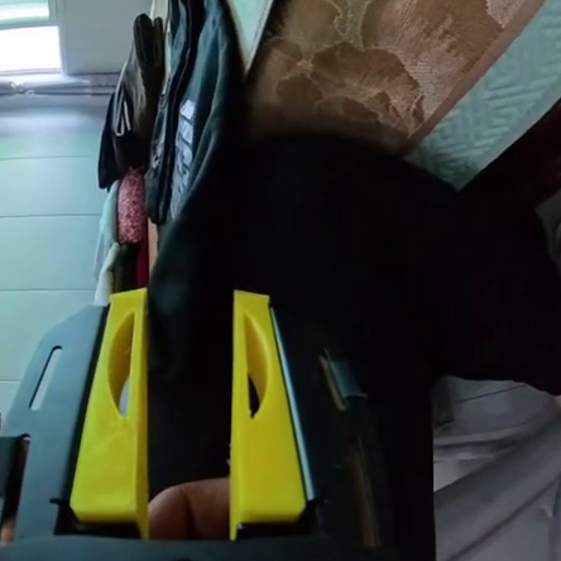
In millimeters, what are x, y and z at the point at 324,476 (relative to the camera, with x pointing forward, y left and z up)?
(66, -10, -39)

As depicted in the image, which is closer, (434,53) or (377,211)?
(434,53)

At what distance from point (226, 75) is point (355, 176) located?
138mm

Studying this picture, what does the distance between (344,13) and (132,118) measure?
1076 millimetres

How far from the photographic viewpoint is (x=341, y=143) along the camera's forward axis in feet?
0.922

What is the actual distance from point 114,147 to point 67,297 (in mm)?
1123

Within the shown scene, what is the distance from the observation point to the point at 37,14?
1.715 m

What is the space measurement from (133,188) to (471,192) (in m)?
1.214

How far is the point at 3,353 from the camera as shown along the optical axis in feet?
5.067

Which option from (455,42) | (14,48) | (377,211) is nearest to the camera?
(455,42)

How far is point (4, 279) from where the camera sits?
169.2 cm

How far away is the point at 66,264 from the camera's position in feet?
6.223

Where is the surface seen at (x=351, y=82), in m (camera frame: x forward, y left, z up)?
(0.238, -0.057, 0.142)

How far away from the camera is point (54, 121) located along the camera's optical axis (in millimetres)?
2227

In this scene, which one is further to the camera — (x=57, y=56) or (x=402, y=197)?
(x=57, y=56)

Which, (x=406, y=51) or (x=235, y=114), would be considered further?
(x=235, y=114)

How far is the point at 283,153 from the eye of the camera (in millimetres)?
271

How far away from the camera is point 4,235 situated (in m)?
1.785

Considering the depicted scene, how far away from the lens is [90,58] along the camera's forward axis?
211.2 cm

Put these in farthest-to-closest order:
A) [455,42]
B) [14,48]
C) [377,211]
[14,48] > [377,211] > [455,42]

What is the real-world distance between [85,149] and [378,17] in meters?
2.661

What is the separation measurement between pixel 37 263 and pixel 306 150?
7.061ft

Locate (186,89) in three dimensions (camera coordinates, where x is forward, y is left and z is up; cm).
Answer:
(48.9, 13.0, 29.7)
